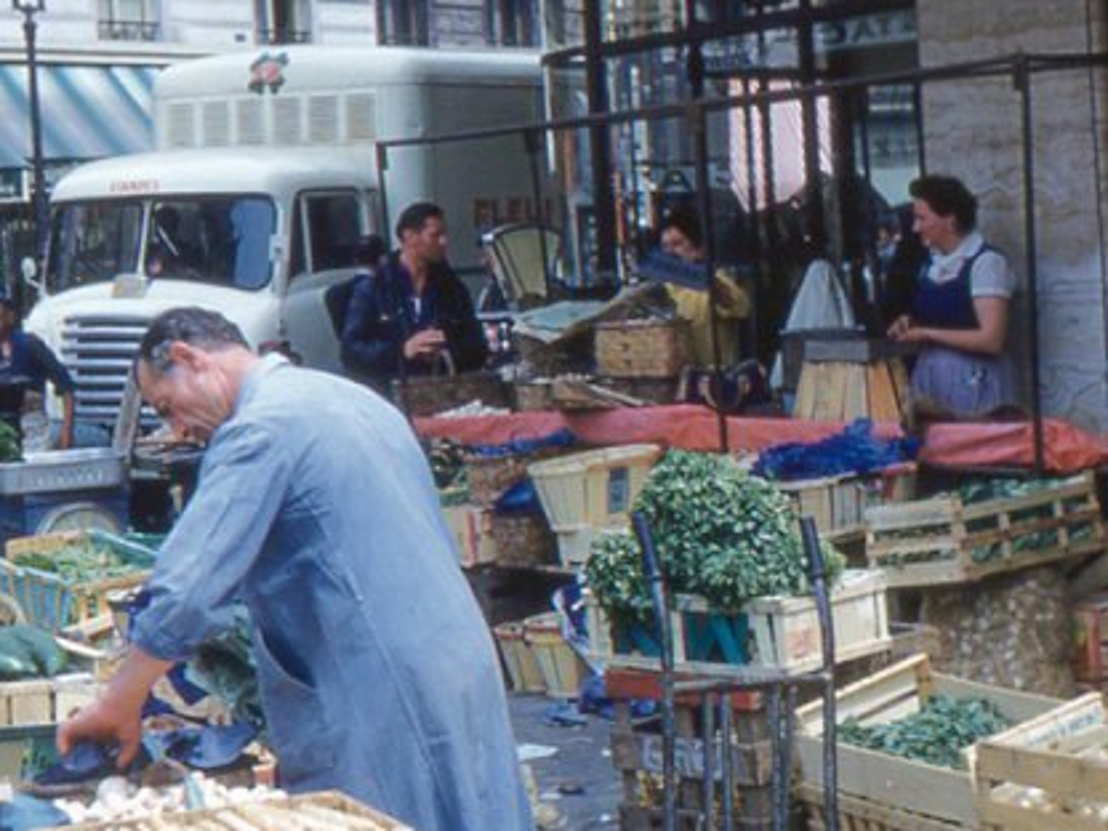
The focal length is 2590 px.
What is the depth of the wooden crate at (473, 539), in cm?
1301.6
